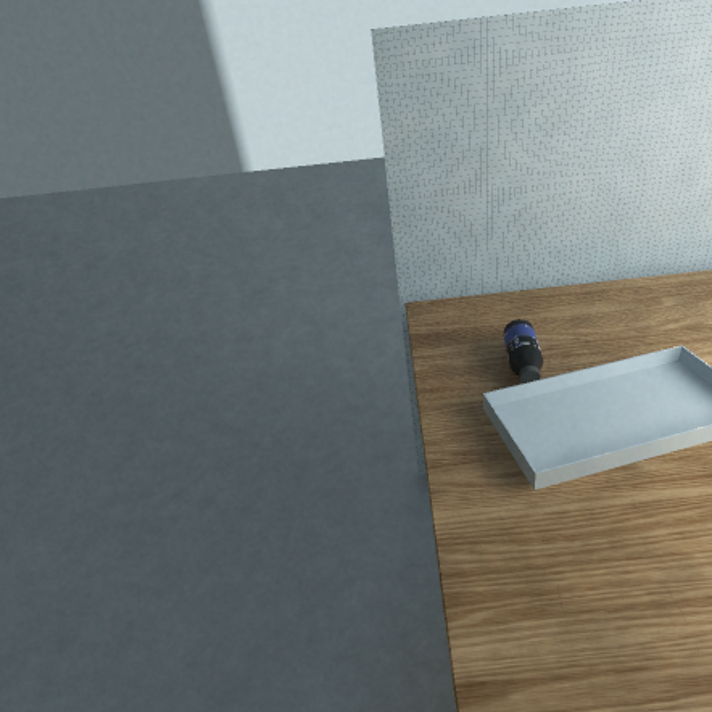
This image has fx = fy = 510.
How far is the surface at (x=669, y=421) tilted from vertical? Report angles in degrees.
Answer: 90°.
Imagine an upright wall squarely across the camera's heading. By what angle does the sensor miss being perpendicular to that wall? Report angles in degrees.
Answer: 57°.
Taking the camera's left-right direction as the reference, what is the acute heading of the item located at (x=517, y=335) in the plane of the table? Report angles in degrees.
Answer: 83°.
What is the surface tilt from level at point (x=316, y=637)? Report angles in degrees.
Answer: 0°.
